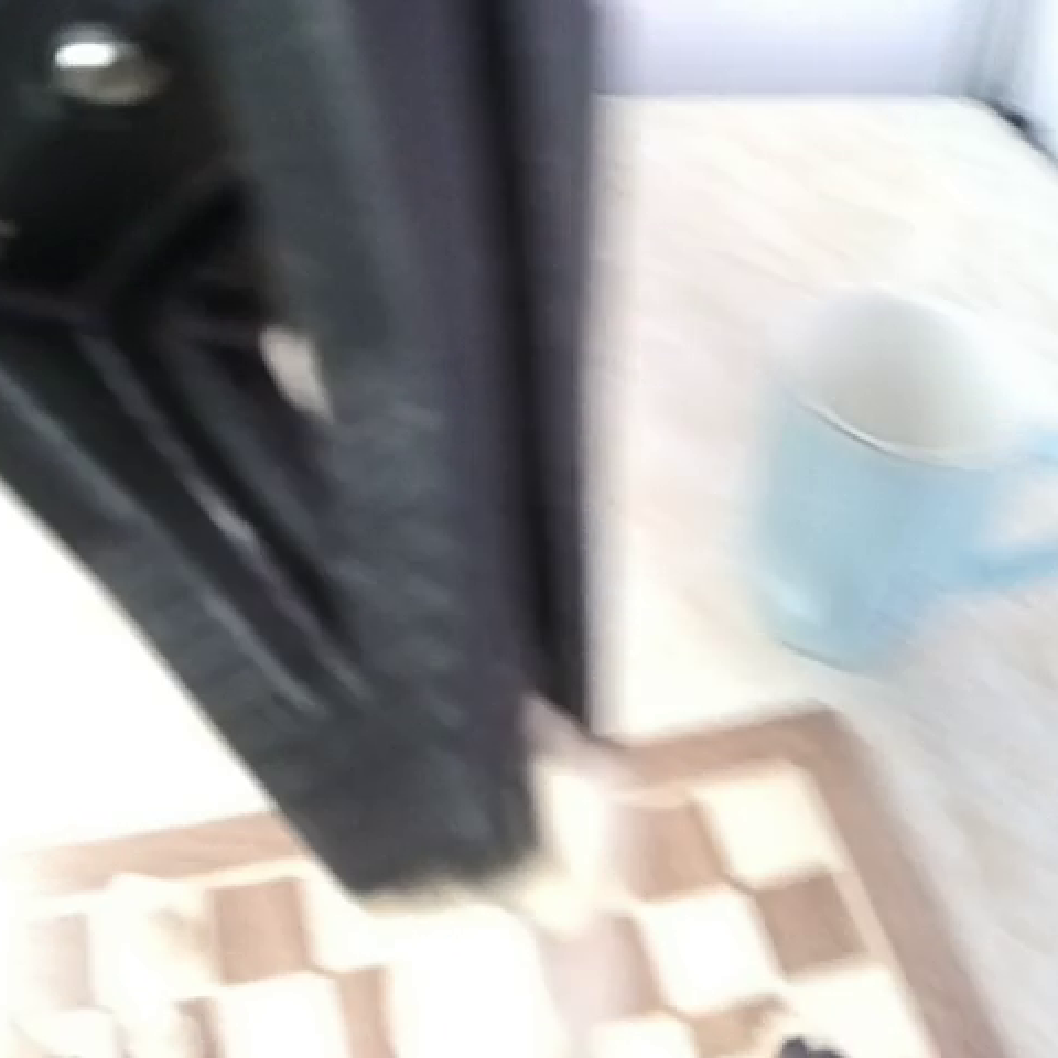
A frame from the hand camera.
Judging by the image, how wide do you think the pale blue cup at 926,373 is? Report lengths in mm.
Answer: 98 millimetres
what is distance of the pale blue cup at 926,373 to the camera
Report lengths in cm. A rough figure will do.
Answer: 35 centimetres
